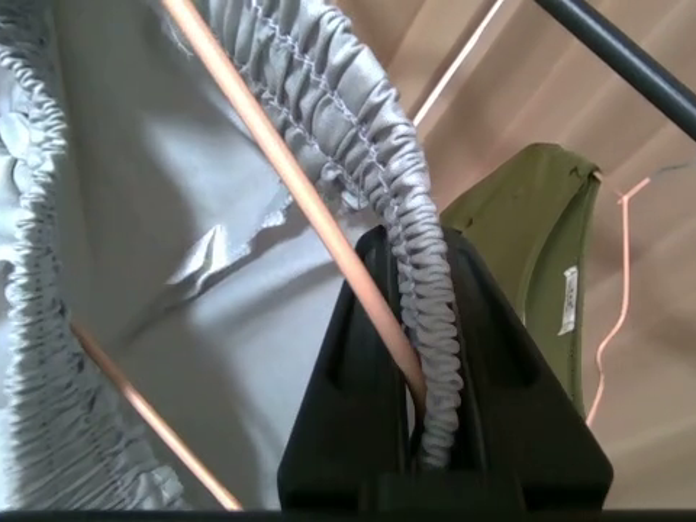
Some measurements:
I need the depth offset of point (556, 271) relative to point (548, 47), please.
roughly -17 centimetres
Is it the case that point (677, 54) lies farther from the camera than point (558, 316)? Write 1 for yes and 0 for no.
1
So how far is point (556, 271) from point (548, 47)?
roughly 34 centimetres
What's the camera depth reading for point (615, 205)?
roughly 64 centimetres
